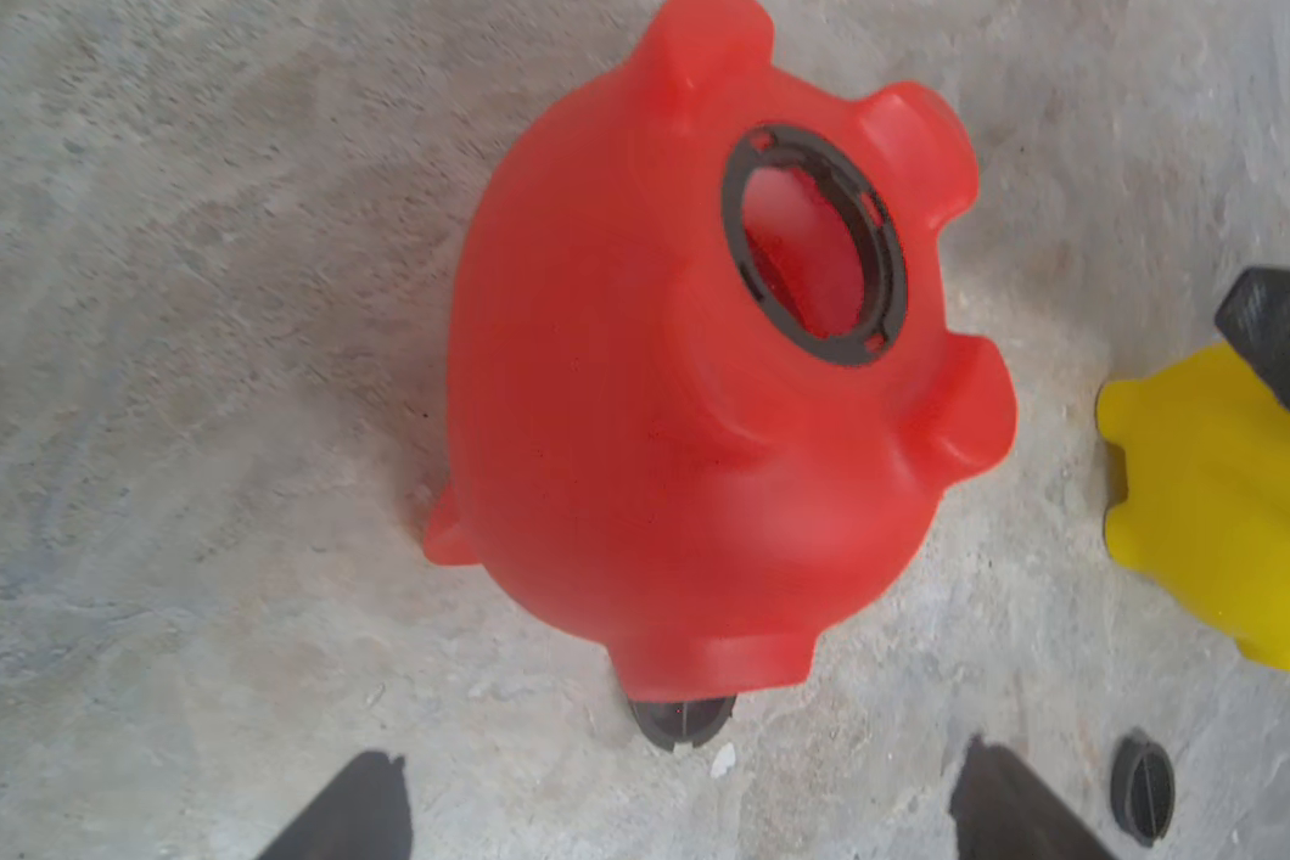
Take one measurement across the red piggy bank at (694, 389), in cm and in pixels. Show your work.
True size ≈ 11.3 cm
Edge pixels: (532, 614), (916, 84)
Apparent size = √((916 − 532)² + (614 − 84)²) = 654 px
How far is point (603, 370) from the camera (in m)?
0.116
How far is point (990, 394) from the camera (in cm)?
13.6
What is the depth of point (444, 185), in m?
0.198
